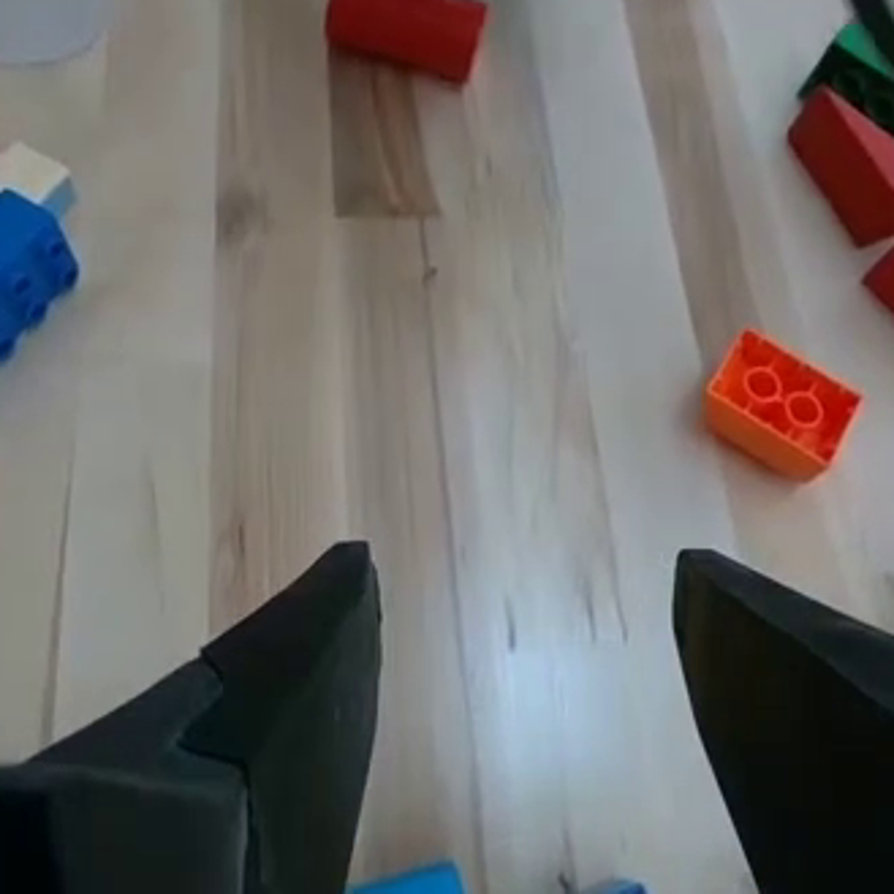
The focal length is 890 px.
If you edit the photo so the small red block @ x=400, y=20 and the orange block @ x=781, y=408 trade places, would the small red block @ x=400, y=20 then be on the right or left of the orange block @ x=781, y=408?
right

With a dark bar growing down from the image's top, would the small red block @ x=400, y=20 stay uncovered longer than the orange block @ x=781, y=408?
no

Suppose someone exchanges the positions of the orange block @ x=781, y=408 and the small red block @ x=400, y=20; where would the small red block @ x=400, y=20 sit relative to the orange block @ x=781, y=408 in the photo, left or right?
right

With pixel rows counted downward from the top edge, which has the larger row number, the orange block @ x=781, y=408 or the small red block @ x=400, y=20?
the orange block

